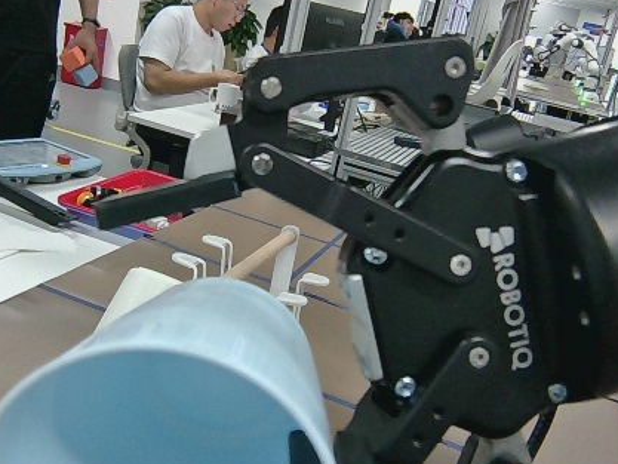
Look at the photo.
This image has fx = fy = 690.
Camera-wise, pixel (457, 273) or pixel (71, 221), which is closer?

pixel (457, 273)

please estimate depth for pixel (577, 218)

about 17.6 cm

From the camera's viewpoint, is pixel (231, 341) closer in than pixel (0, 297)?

yes

